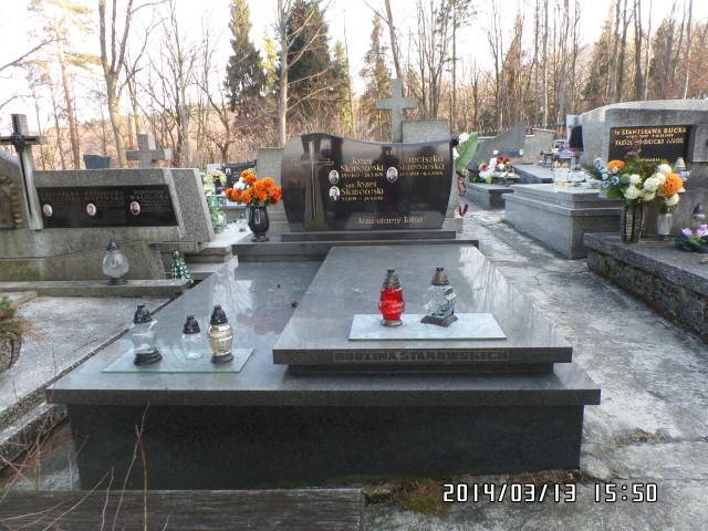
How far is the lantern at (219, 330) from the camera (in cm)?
195.3
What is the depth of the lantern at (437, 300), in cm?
195.2
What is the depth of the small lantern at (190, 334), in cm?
199.0
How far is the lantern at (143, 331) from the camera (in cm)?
199.4
